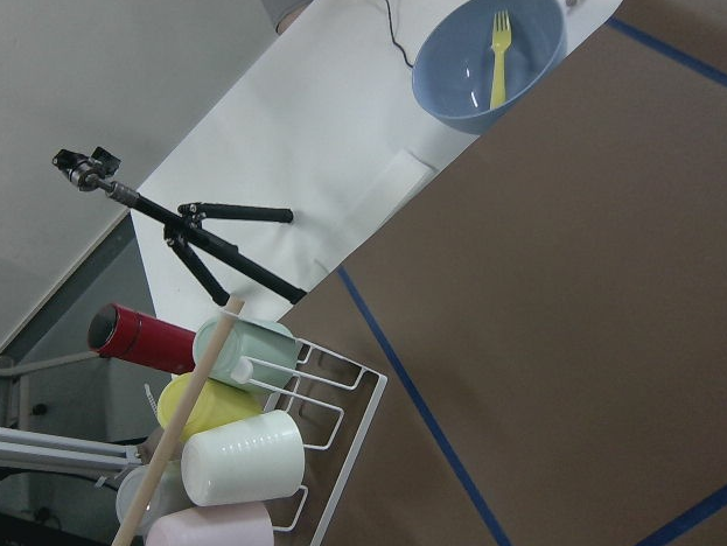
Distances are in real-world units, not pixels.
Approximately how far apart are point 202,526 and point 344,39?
0.843 m

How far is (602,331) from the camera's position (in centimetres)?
45.1

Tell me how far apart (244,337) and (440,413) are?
0.634 ft

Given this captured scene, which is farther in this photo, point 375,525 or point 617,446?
point 375,525

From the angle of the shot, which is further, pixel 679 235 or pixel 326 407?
pixel 326 407

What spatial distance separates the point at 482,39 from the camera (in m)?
0.713

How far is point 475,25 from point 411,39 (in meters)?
0.197

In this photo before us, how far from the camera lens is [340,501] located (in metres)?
0.528

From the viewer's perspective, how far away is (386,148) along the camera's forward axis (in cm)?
81.9

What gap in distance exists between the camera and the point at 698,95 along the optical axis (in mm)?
479

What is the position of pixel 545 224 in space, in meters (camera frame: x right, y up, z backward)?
(0.173, 0.046, -0.515)

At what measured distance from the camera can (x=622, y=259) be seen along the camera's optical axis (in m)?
0.464

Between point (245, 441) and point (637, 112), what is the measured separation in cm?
45.9

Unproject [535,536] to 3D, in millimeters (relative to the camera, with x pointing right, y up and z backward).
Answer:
(135, -207, -423)

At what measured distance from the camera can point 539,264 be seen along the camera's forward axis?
0.504 m

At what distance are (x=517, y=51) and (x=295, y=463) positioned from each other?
1.851 ft

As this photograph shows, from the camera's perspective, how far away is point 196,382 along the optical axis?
0.446 m

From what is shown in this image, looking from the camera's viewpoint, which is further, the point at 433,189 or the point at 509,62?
the point at 509,62

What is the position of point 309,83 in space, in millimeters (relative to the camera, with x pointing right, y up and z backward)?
(-98, 346, -995)

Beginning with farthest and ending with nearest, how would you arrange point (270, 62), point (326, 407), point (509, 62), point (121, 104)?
point (121, 104), point (270, 62), point (509, 62), point (326, 407)

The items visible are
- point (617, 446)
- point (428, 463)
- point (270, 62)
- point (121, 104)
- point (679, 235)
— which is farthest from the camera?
point (121, 104)

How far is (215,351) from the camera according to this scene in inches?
17.83

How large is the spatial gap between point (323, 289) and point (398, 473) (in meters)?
0.230
